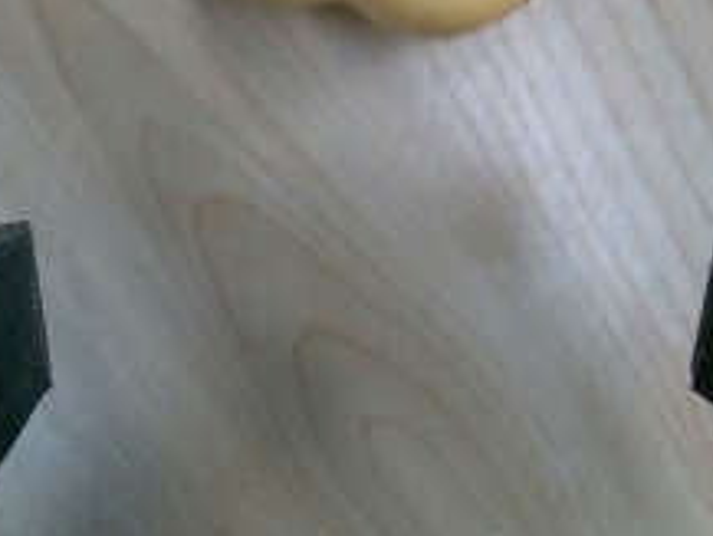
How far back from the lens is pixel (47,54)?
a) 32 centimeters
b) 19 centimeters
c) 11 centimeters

c

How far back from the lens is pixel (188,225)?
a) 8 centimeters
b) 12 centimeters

b

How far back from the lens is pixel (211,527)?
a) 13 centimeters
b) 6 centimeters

a

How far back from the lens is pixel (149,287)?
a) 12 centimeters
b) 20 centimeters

a

